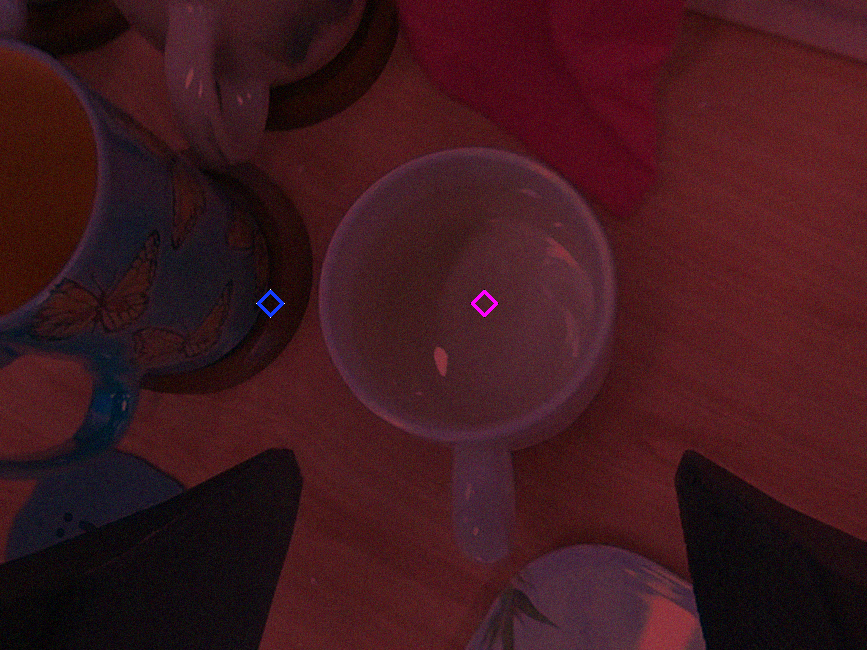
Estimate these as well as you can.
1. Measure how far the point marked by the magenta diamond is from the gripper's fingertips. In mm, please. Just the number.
151
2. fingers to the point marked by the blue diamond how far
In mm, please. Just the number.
181
